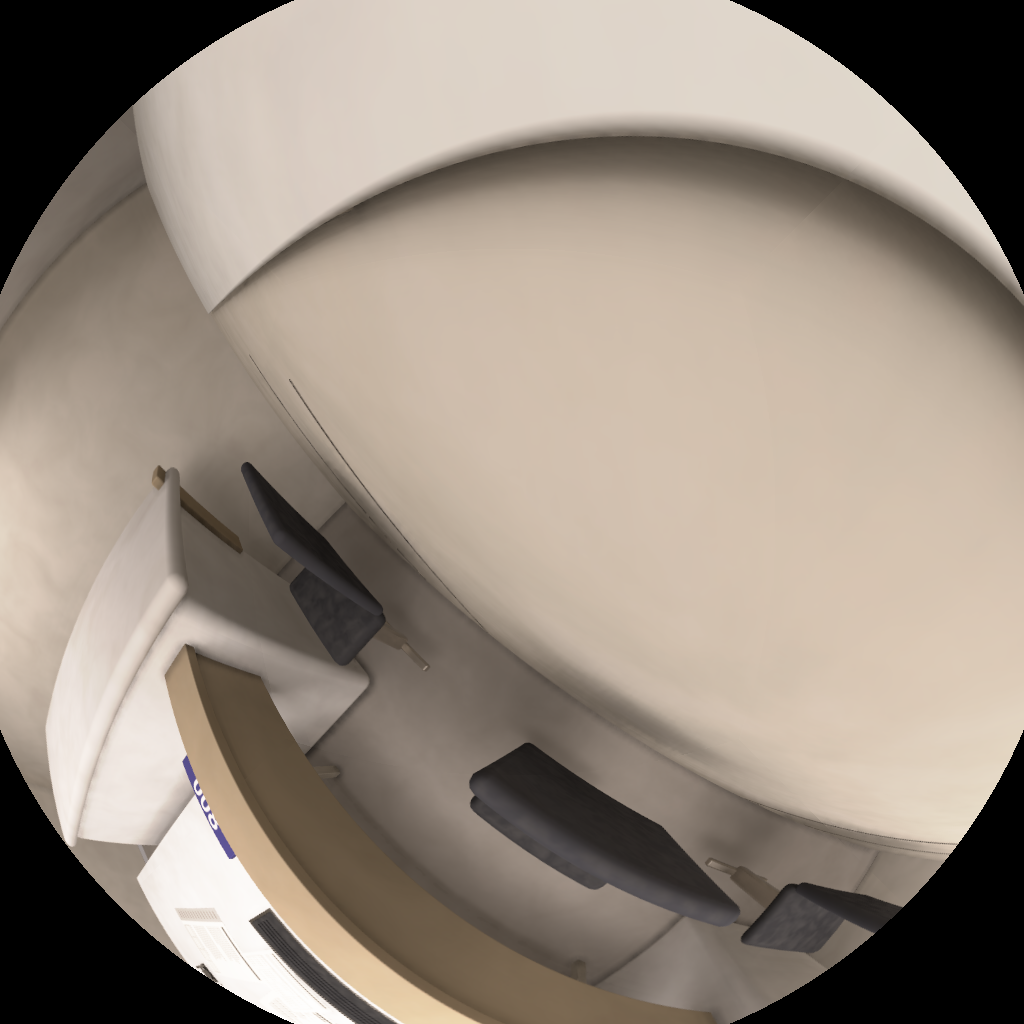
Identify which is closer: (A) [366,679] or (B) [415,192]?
(B) [415,192]

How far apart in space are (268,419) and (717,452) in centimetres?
222.8

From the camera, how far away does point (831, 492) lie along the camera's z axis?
56 millimetres

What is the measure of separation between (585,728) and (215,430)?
2.51 metres

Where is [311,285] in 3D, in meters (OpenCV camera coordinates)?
(-0.128, -0.144, 0.153)

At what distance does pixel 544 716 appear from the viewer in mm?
1383

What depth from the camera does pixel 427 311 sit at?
0.11 meters

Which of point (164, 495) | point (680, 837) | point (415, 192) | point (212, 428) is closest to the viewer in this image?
point (415, 192)

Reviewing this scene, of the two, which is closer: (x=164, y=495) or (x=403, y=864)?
(x=164, y=495)

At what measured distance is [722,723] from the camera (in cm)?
24.3

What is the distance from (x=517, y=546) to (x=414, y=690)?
5.442 ft

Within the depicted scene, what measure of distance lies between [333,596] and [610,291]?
119.7 centimetres

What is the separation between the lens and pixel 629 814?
0.47 meters

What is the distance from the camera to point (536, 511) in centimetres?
18.2

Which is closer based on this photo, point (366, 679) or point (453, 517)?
point (453, 517)

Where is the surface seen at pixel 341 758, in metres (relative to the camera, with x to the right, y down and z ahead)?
(-0.940, 1.359, 1.329)

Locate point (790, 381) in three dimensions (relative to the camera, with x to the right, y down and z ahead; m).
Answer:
(0.058, -0.027, 0.049)

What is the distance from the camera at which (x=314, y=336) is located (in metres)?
0.21

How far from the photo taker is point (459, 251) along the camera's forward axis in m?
0.08

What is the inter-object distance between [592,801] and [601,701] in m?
0.33

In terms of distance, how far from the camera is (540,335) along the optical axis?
8.9cm

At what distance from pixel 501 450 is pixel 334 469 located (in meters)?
0.97

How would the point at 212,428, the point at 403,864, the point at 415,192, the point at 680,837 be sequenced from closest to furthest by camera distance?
1. the point at 415,192
2. the point at 680,837
3. the point at 403,864
4. the point at 212,428
